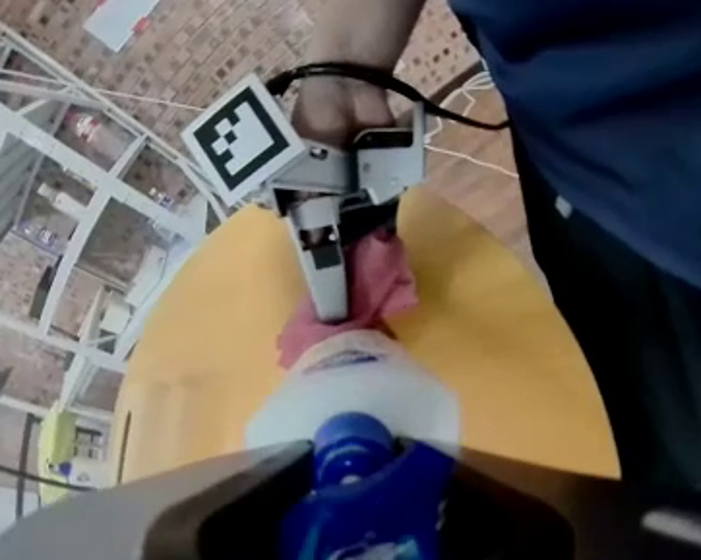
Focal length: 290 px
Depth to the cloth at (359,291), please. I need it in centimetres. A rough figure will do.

Approximately 23 cm

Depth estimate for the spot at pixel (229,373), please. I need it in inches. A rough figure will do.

Approximately 15 in

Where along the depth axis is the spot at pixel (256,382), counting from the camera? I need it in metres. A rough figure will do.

Approximately 0.35 m

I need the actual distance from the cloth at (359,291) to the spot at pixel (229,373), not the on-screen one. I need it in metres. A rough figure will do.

Approximately 0.27 m

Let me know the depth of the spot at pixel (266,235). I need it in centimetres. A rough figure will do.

Approximately 49 cm

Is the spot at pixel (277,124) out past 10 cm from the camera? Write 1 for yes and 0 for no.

1

